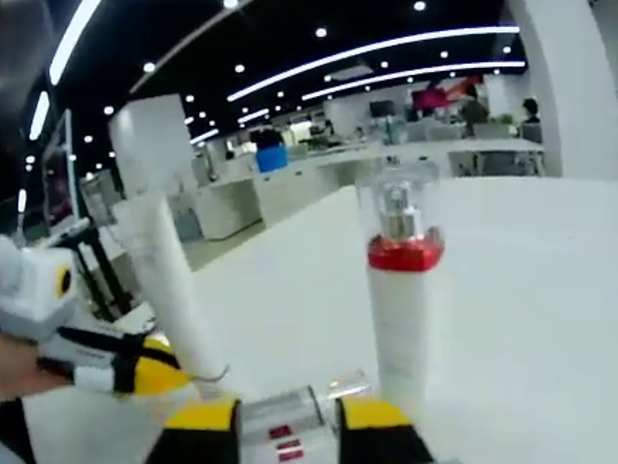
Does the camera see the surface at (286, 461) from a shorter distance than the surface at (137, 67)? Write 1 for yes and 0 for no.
1
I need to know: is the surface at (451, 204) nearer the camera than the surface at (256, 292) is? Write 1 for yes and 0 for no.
0
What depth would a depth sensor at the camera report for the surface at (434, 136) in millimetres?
The surface at (434, 136) sits about 3103mm away.
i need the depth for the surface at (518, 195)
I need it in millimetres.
611mm from the camera.
